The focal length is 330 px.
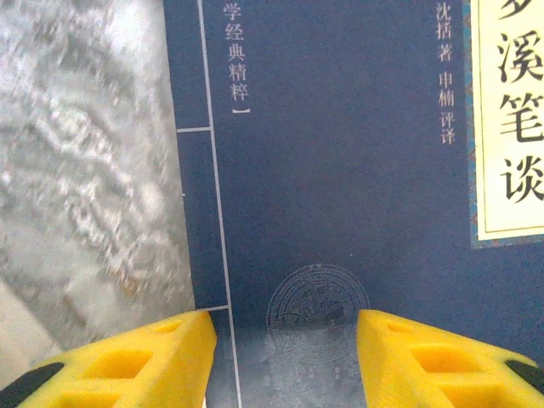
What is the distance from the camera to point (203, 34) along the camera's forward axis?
0.089 m

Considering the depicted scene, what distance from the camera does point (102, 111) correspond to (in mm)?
91

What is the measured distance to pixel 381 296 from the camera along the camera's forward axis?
10.3 centimetres

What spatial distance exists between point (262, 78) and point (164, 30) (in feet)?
0.101

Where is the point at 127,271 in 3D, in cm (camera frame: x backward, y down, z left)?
(-9.6, 2.0, 4.1)

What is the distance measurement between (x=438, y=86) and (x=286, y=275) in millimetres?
72

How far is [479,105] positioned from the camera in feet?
0.328

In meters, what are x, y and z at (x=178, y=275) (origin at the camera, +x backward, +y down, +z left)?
(-0.099, 0.021, 0.027)

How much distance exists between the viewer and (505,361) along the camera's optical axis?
0.062m

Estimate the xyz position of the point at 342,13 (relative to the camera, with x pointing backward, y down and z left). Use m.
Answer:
(-0.092, -0.053, -0.020)

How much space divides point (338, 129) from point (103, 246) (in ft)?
0.247

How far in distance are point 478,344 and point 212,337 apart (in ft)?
0.221

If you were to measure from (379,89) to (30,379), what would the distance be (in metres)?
0.106

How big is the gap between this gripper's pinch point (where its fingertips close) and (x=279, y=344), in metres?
0.012

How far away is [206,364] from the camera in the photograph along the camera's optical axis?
9.4cm

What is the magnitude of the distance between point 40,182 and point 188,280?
4.9 centimetres

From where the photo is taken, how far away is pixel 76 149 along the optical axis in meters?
0.091

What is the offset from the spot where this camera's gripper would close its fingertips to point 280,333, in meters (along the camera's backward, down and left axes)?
(-0.008, 0.005, -0.001)

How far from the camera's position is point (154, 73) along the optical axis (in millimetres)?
93

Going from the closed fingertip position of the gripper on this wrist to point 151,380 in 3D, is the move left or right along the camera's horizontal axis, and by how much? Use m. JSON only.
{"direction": "left", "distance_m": 0.023}

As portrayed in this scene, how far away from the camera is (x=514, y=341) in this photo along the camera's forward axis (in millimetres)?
110
